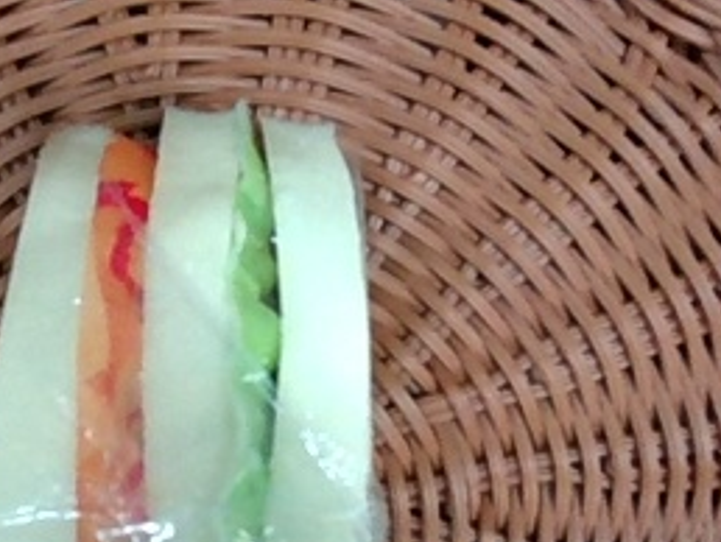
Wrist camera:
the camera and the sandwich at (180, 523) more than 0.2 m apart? no
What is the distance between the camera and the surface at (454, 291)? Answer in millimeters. 187 mm
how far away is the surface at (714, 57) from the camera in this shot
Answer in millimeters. 181 mm
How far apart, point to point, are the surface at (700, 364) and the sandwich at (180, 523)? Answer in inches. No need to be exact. 4 in
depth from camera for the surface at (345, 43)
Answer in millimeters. 180 mm
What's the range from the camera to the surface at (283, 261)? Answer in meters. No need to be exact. 0.15 m
